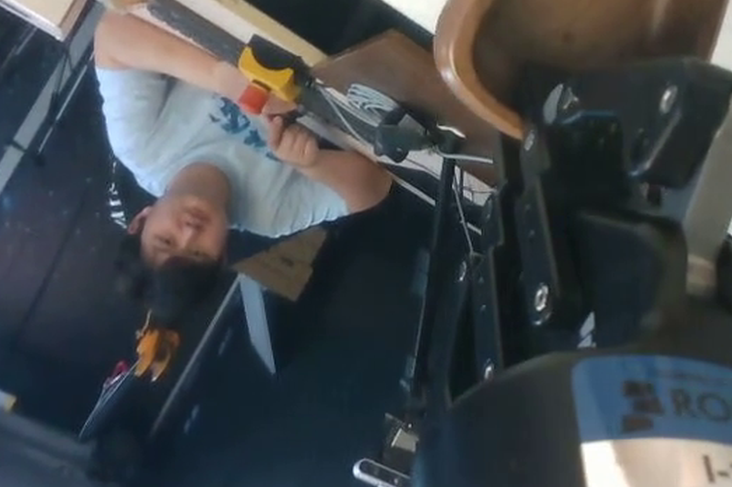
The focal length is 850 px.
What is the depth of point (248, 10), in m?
1.198
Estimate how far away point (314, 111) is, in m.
1.456
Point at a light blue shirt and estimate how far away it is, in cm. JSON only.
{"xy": [167, 125], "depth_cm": 175.1}
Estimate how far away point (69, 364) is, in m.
4.460
